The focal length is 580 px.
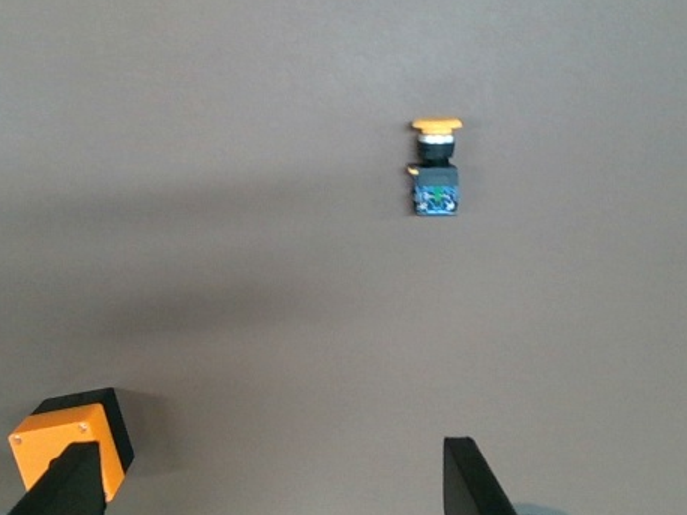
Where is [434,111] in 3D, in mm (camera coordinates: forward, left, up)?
(483, -75, 121)

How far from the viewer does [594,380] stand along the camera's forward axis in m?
0.547

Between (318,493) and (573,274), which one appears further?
(318,493)

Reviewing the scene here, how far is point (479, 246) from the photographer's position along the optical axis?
51.3 centimetres

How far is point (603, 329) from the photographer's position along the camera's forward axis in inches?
21.06

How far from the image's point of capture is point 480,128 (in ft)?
1.599

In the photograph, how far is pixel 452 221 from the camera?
50.7cm

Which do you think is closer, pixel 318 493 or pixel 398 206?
pixel 398 206

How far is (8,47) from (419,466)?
52.2cm

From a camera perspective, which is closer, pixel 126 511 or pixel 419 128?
pixel 419 128

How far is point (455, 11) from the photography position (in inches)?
18.24

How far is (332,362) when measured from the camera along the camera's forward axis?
0.535m

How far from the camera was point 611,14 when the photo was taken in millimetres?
468

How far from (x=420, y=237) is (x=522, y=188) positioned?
0.096 meters

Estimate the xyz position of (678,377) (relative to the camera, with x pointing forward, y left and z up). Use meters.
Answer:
(0.549, -0.306, -0.109)

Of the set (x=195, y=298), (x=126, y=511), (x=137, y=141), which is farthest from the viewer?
(x=126, y=511)

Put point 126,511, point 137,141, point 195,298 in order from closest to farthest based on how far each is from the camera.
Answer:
point 137,141, point 195,298, point 126,511

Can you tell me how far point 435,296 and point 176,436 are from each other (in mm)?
277

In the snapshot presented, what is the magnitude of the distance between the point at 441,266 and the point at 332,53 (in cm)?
20.4

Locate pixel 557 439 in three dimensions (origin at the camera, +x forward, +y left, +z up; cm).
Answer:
(56.1, -20.0, -17.0)

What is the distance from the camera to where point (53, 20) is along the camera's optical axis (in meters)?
0.453

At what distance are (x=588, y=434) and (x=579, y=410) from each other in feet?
0.089

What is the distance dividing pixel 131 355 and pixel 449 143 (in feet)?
1.112
